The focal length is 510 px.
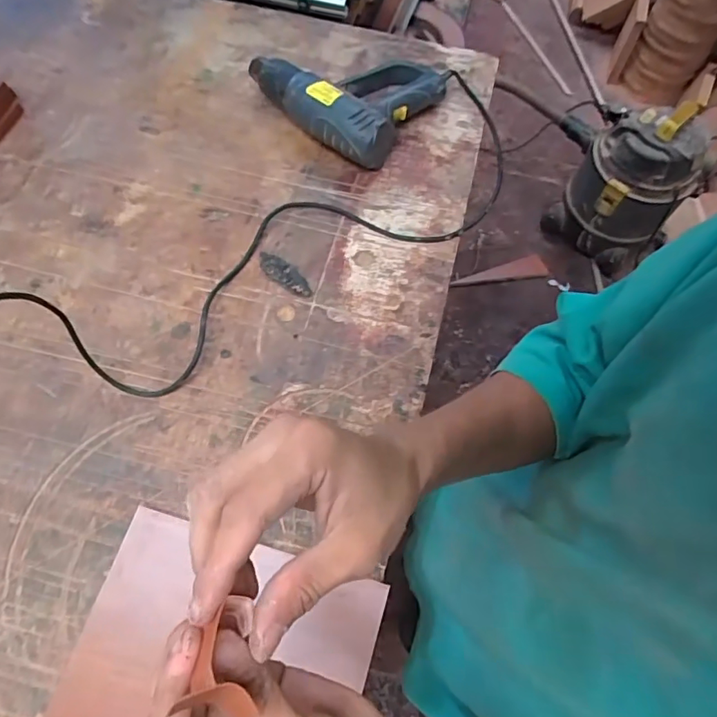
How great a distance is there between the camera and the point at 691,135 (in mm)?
1262

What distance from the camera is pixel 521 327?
62.08 inches

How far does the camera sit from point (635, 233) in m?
1.432

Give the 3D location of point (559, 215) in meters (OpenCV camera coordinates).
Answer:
(0.614, -0.437, 1.553)

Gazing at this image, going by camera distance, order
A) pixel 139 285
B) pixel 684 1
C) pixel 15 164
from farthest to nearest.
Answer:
1. pixel 684 1
2. pixel 15 164
3. pixel 139 285

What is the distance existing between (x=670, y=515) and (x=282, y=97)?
72.0 cm

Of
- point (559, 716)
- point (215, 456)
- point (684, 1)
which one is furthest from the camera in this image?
point (684, 1)

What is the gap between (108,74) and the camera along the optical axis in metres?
0.839

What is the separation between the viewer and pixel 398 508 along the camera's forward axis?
9.58 inches

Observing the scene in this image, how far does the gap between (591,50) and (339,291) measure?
179.6 cm

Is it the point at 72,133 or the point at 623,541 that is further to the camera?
the point at 72,133

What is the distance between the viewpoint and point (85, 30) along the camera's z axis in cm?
84.6

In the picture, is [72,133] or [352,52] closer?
[72,133]

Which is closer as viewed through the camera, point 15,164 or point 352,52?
point 15,164

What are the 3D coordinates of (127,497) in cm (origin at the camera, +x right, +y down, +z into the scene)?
(-26.6, 16.0, 58.6)

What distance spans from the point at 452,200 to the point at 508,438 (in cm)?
49.3

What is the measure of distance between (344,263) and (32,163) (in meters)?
0.494

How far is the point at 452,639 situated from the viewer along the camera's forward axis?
47.2 centimetres

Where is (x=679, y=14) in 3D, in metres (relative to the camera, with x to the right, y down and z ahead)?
(0.928, -0.994, 1.474)

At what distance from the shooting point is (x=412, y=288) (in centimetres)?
69.3

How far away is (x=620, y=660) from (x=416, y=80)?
0.753m

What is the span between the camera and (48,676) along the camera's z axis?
0.524 metres

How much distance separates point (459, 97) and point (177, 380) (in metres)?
0.611
